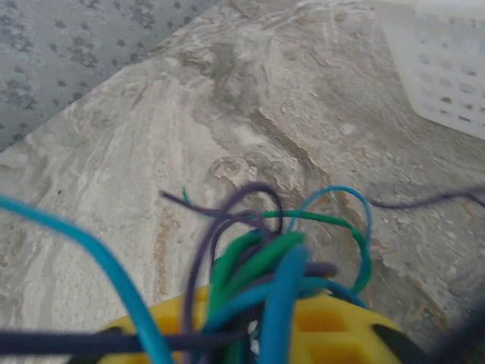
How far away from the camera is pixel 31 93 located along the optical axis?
1.494 ft

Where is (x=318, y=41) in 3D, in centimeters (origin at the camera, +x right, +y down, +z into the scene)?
(7.7, -14.4, 30.0)

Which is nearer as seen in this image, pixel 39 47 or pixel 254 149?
pixel 254 149

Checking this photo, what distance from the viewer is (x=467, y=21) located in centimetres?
10.0

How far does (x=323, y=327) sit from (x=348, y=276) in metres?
0.10

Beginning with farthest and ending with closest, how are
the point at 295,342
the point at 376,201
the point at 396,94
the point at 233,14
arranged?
1. the point at 233,14
2. the point at 396,94
3. the point at 376,201
4. the point at 295,342

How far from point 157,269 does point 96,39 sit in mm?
422

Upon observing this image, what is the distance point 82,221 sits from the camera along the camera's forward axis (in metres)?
0.27

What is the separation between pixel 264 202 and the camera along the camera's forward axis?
0.21 m

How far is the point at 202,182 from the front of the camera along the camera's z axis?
24.0cm

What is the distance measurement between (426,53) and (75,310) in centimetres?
26.8

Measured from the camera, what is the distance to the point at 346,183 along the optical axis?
0.632 ft

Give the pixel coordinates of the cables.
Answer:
(261, 261)

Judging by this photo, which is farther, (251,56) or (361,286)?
(251,56)

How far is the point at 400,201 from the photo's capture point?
0.17 m

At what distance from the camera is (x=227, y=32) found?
15.29 inches

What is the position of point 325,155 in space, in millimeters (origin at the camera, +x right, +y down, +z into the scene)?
(59, -19, 212)
